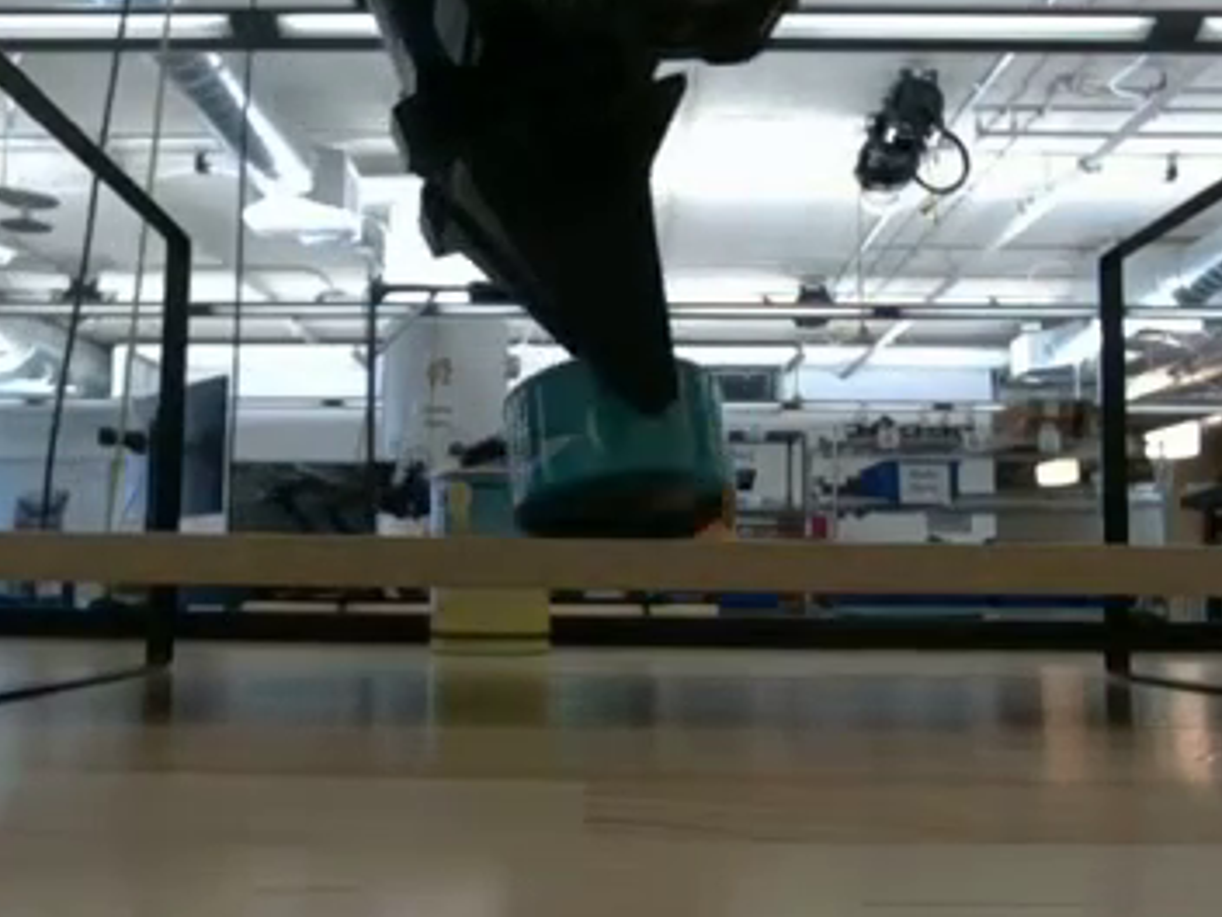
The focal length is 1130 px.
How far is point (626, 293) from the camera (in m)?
0.28
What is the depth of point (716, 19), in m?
0.31
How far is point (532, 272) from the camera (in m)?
0.28
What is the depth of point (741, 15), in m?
0.31
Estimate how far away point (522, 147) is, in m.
0.26
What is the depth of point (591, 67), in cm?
25.8
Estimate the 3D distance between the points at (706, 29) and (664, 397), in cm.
11.0
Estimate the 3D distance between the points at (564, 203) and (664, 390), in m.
0.05
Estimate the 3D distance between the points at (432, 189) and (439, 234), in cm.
1.4
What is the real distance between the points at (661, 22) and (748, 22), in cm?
2.5
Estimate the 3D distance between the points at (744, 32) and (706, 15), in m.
0.02
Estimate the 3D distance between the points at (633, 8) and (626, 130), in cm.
2.7
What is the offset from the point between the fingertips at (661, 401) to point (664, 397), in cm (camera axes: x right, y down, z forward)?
0.0, 0.0, -0.9
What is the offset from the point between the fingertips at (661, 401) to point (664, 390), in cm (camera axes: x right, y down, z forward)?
0.0, -0.2, -0.9
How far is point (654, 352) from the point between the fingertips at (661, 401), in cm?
1.7
